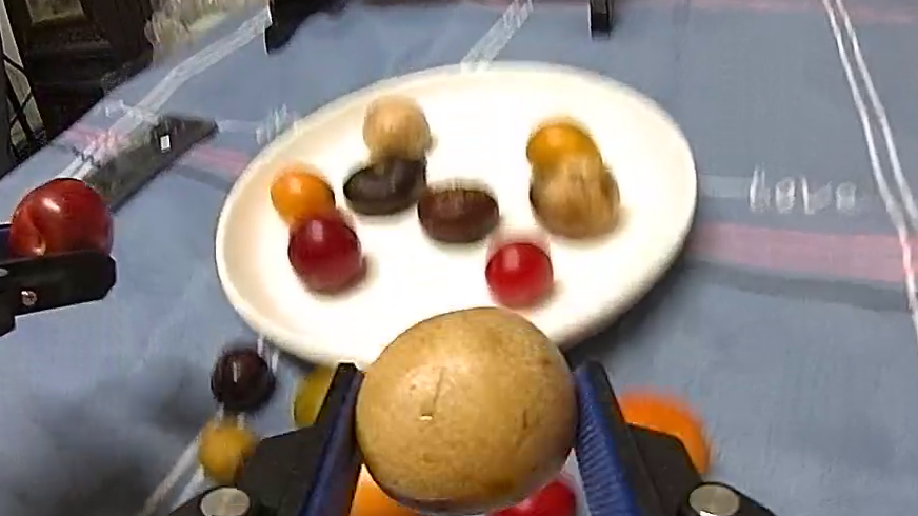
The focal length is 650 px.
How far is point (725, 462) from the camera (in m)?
0.218
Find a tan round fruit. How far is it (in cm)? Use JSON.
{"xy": [466, 405], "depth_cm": 9.6}
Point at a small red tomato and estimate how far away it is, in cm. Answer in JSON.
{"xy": [62, 216], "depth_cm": 19.1}
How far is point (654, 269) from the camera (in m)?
0.262
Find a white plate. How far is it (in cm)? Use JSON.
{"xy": [483, 116], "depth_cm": 42.5}
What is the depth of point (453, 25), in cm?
59.9
